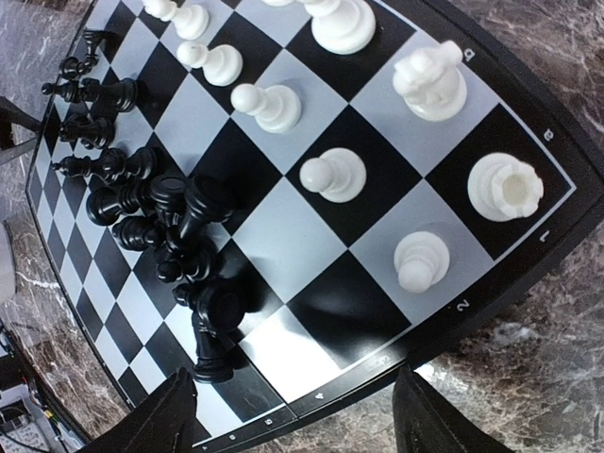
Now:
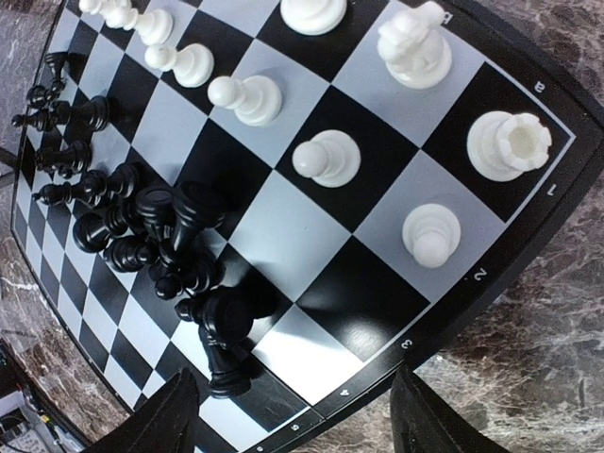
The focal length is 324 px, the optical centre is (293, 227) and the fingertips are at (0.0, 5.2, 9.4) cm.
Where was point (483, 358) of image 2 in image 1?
[507, 390]
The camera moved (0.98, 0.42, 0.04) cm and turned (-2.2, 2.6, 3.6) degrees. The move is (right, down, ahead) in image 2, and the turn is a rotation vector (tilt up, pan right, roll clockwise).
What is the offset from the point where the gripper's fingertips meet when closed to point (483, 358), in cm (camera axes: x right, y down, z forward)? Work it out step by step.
Same point in image 1: (507, 390)
Lens distortion: too large to triangulate
Depth by eye ≈ 9.9 cm
Right of the camera ≈ 7.0 cm
Down from the camera ≈ 4.8 cm
From the fingertips = (right, down, depth) − fingertips = (7.0, 4.8, 9.9) − (0.0, 5.2, 9.4) = (7.0, -0.4, 0.5) cm
If I closed now, would that point be between the fingertips? no
